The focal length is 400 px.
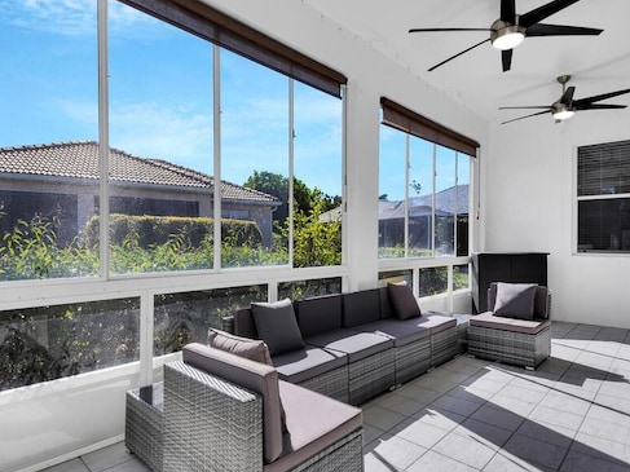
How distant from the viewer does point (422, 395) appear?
3.53 m

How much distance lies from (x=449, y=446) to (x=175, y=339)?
2.11 m

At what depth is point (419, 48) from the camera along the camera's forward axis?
15.8ft

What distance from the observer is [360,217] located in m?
4.75

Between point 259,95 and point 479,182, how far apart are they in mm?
5143

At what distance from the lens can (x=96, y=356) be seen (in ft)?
8.76

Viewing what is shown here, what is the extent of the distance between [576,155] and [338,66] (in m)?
4.67

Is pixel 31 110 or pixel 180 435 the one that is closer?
pixel 180 435

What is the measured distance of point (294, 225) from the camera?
4120mm

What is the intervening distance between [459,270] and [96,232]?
19.6ft

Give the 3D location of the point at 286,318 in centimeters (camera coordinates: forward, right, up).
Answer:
(330, -24, -69)

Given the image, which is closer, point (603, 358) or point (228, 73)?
point (228, 73)

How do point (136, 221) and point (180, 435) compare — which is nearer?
point (180, 435)

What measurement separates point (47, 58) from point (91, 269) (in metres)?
1.39

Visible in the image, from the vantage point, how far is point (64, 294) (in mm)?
2488

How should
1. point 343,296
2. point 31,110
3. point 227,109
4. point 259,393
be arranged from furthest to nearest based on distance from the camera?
point 343,296
point 227,109
point 31,110
point 259,393

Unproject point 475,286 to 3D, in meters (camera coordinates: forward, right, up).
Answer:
(6.87, 2.70, -0.86)

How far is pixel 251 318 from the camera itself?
3169 mm

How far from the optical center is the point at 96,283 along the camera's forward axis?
2.63 meters

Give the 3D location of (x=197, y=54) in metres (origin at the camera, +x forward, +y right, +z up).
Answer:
(3.33, -0.98, 1.49)

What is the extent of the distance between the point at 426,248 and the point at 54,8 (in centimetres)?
528

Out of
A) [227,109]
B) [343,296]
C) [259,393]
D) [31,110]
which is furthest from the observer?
[343,296]

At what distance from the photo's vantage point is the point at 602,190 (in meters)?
6.58
